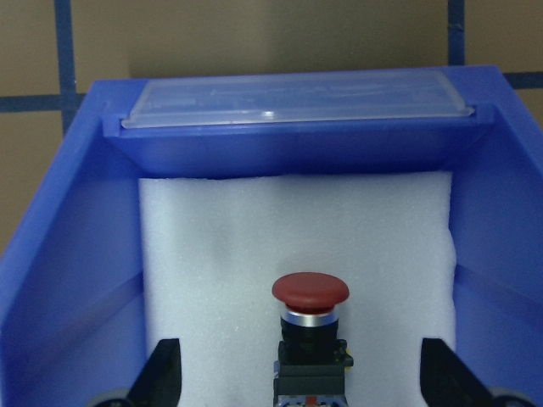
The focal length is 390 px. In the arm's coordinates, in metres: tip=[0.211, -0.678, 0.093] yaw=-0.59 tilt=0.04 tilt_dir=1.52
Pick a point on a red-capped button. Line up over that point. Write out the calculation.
Red-capped button: pixel (308, 292)
Where the gripper would land: (300, 316)
Offset right in the picture ≈ 0.003 m
Offset up in the picture ≈ 0.012 m
Picture right, in the arm's axes = (cos(yaw), sin(yaw)) = (cos(-0.59), sin(-0.59)) = (0.831, -0.556)
Picture up, in the arm's axes = (-sin(yaw), cos(yaw)) = (0.556, 0.831)
Move = offset right × picture right + offset up × picture up = 0.003 × (0.831, -0.556) + 0.012 × (0.556, 0.831) = (0.009, 0.008) m
Target = tip + move = (0.211, -0.678) + (0.009, 0.008) = (0.220, -0.670) m
Length of the move = √(0.009² + 0.008²) = 0.012 m
Lined up already (within 0.02 m)? 0.012 < 0.02, so yes
